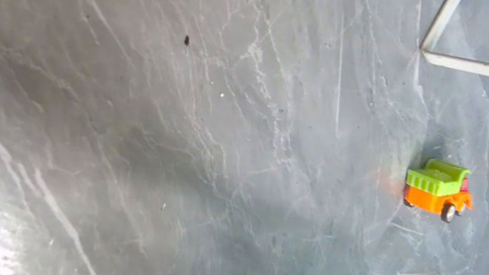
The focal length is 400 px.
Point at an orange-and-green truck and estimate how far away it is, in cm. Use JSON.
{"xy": [437, 192], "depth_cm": 27.2}
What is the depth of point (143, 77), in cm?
15.3
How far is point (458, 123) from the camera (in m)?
0.314
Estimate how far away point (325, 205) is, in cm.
24.5
